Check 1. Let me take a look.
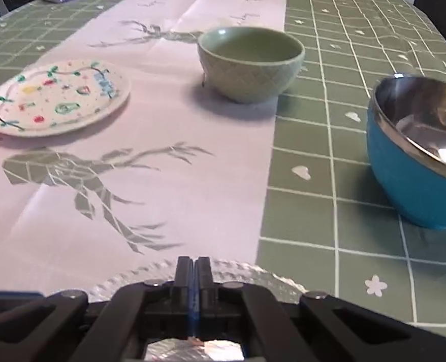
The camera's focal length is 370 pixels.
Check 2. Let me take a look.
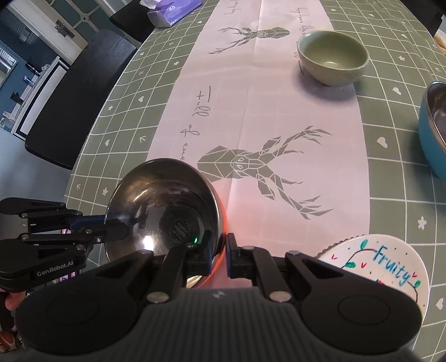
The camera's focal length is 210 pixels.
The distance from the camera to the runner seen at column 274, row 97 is 26.3 cm.
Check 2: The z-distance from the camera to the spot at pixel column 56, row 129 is 36.1 cm.
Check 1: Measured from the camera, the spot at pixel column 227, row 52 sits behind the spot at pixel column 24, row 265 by 16.9 cm.
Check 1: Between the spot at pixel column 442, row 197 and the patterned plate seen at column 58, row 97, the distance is 33.9 cm.
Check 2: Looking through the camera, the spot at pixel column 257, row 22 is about 34.6 cm away.
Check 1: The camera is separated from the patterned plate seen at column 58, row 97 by 34.5 cm.
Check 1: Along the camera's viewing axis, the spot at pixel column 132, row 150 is 29.4 cm out.
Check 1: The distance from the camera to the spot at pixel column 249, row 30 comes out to 37.3 cm.
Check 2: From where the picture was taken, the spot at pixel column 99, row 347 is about 3.2 cm away.
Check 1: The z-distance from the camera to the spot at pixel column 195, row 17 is 55.2 cm.
